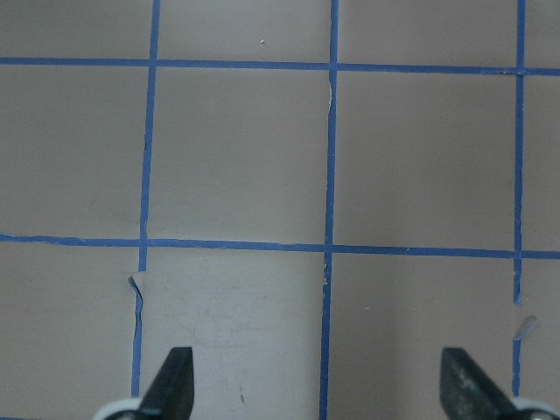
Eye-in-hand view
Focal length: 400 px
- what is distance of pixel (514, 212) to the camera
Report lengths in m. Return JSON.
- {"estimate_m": 0.519}
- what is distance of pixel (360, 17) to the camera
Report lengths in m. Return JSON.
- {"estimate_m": 0.534}
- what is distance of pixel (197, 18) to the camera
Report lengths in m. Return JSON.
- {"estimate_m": 0.539}
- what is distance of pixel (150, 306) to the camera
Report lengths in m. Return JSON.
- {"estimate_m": 0.524}
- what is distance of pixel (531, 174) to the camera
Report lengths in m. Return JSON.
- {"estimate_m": 0.521}
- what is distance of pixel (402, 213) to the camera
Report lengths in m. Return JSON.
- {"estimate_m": 0.522}
